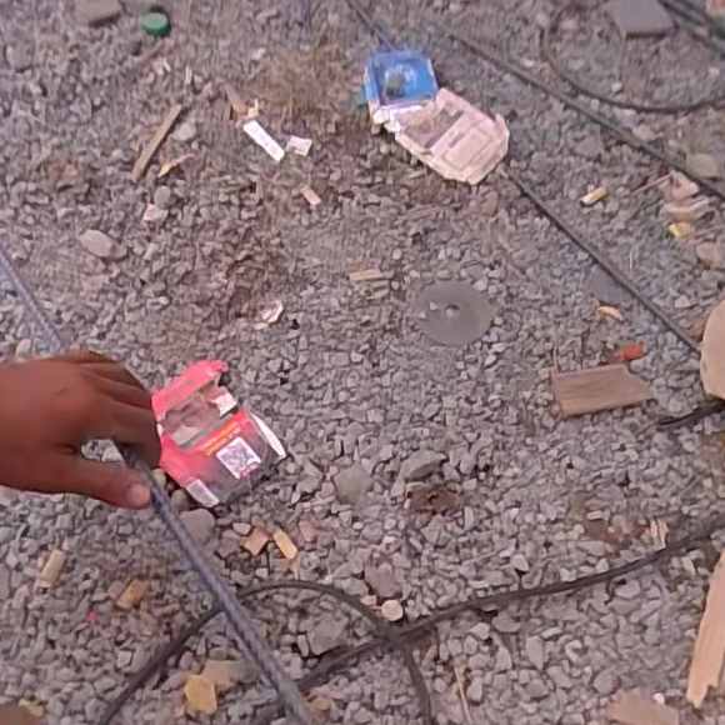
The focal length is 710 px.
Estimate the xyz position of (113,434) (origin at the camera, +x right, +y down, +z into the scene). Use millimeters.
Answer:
(-156, 45, 443)

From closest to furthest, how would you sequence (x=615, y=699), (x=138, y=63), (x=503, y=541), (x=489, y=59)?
(x=615, y=699), (x=503, y=541), (x=138, y=63), (x=489, y=59)

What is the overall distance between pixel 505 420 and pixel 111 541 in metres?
0.315

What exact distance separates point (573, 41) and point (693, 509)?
585 mm

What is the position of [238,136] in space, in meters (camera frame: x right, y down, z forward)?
(-0.123, -0.223, 0.701)

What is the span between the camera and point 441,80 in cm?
79.5

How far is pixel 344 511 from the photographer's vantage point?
53.4 cm

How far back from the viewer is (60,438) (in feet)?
1.348

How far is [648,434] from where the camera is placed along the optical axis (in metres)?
0.575

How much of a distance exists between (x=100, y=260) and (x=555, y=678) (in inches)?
19.39

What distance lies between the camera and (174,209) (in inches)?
25.86

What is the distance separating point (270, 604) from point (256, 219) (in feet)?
1.141

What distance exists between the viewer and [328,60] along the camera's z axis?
30.93 inches

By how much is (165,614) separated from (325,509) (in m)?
0.133

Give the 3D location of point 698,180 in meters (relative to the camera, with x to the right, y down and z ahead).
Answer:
(0.339, -0.184, 0.717)

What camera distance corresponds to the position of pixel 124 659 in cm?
47.7

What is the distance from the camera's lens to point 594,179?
0.721 metres

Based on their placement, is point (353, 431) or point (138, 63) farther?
point (138, 63)

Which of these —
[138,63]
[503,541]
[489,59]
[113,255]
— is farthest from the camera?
[489,59]

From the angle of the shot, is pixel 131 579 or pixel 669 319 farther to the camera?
pixel 669 319

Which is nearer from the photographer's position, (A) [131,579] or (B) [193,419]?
(A) [131,579]

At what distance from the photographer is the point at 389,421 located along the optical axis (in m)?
0.570

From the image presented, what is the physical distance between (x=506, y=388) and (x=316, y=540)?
202 millimetres
